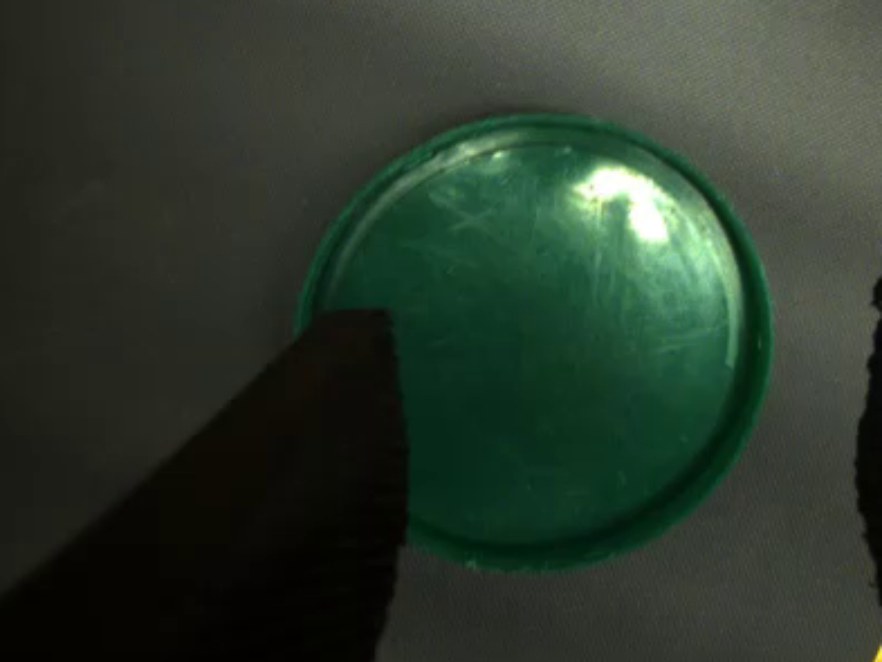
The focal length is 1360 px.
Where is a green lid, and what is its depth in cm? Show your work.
Position in the image: (568, 283)
Edges: (446, 136), (656, 535)
Size in pixels = sqrt((656 - 446)**2 + (535 - 136)**2) = 451 px
Actual size ~ 7.5 cm
Distance = focal length * actual size / size in pixels = 1360 * 7.5 / 451 = 22.6 cm
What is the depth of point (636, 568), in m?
0.24
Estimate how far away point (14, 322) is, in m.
0.22
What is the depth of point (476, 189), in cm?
21.9
